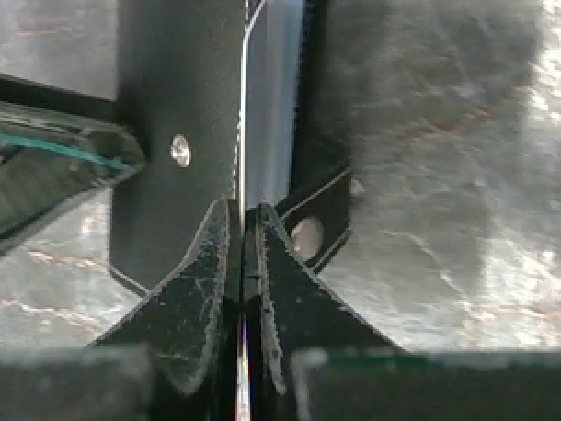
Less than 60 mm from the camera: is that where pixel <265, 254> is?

no

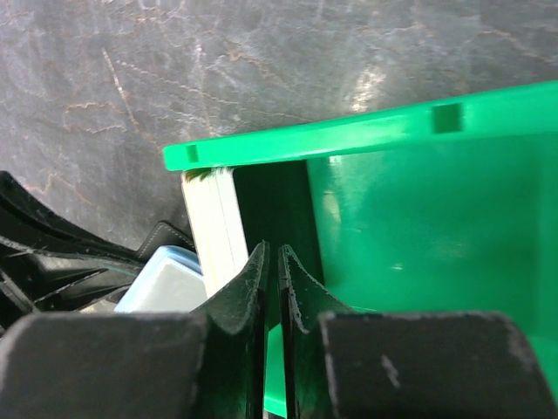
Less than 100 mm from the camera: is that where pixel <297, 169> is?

no

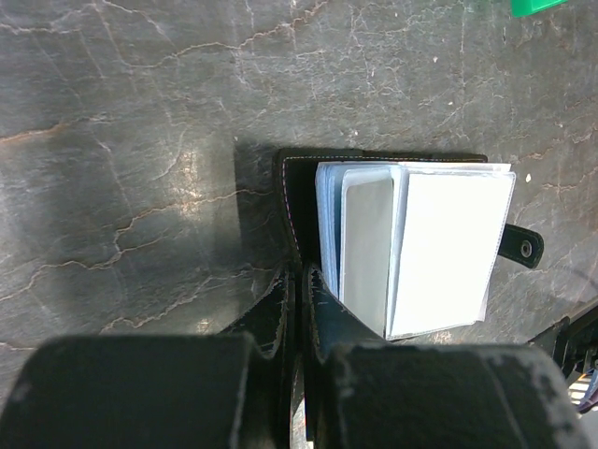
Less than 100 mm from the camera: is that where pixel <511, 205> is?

no

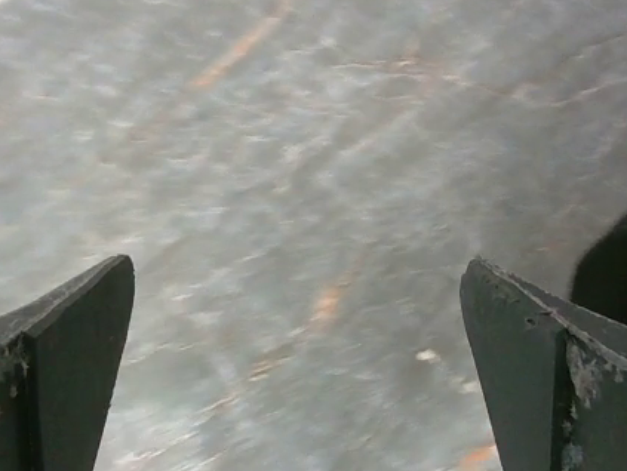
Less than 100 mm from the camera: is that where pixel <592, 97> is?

no

